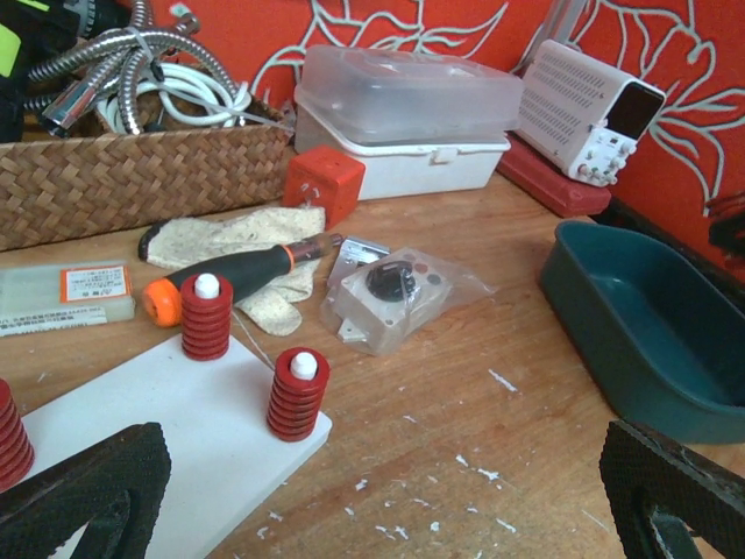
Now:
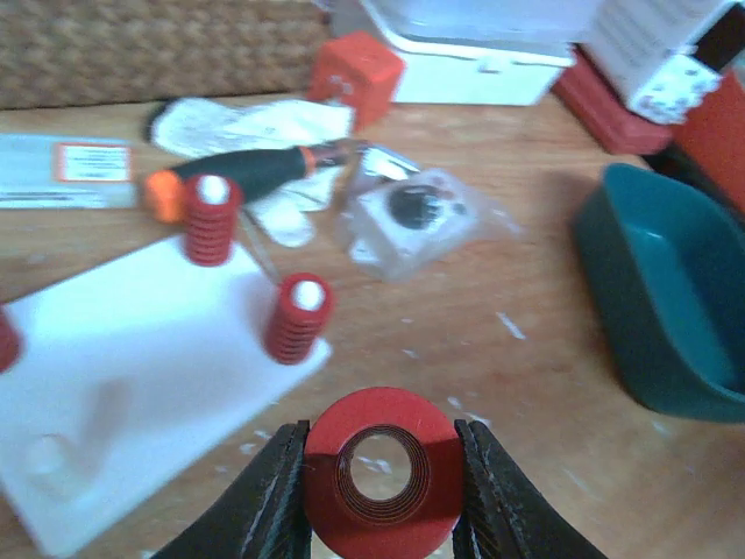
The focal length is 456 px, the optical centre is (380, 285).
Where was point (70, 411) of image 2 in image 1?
hidden
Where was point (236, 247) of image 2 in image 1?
[233, 340]
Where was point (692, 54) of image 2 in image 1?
[610, 126]
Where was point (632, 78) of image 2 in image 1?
[566, 152]
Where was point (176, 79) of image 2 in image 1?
[164, 205]
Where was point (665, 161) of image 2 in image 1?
[611, 216]
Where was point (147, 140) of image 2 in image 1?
[141, 258]
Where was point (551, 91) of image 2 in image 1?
[497, 172]
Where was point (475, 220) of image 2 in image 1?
[450, 287]
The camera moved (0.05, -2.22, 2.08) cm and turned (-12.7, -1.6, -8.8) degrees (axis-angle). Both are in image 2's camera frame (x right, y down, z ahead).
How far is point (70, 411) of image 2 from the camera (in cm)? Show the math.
In image 1: hidden, so can't triangulate
Depth by eye ≈ 21.1 cm
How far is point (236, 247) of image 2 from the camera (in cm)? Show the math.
In image 1: (233, 340)
Lens distortion: small
Corrected for the turn = (233, 340) rotated by (12.7, 1.6, 8.8) degrees = (248, 217)
Parallax in y = 217 − 247 = -30 px
Pixels from centre = 217 − 285 = -68 px
Depth = (focal length × move down − pixels from centre × move ahead) / parallax = (456 × (-2.22) − (-68) × 2.08) / (-30) = (-1012.32 − (-141.44)) / (-30) = -870.88 / (-30) = 29.0 cm
